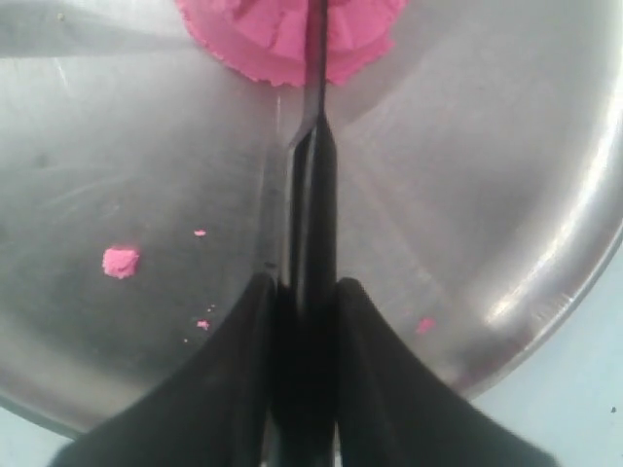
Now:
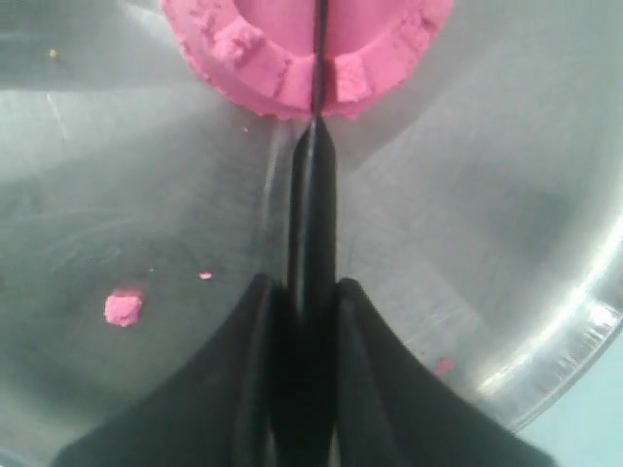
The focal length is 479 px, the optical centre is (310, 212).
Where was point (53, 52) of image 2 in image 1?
[60, 14]
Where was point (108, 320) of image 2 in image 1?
[106, 272]
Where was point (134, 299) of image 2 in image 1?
[131, 252]
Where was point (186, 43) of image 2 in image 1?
[186, 8]
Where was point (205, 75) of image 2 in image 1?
[203, 40]
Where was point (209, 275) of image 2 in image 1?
[203, 233]
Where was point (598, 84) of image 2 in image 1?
[565, 59]
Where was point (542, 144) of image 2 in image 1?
[514, 115]
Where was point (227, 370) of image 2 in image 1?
on the gripper
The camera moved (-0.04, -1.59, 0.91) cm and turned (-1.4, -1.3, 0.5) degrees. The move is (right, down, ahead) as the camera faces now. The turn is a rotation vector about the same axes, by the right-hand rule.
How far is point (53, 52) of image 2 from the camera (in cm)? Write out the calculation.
Match in image 1: (60, 14)
Lens distortion: small
Without the rotation = (60, 14) rotated by (1.4, 1.3, -0.5) degrees = (69, 5)
Disparity in y = 5 - 52 = -47 px
Pixels from centre = 5 - 212 = -207 px
Depth = (focal length * move down - pixels from centre * move ahead) / disparity = (479 * (-1.59) - (-207) * 0.91) / (-47) = (-761.61 - (-188.37)) / (-47) = -573.24 / (-47) = 12.2 cm
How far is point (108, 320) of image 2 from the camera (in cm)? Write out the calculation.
Match in image 1: (106, 272)
Lens distortion: small
Without the rotation = (106, 272) rotated by (1.4, 1.3, -0.5) degrees = (120, 261)
Disparity in y = 261 - 320 = -59 px
Pixels from centre = 261 - 212 = 49 px
Depth = (focal length * move down - pixels from centre * move ahead) / disparity = (479 * (-1.59) - 49 * 0.91) / (-59) = (-761.61 - 44.59) / (-59) = -806.2 / (-59) = 13.7 cm
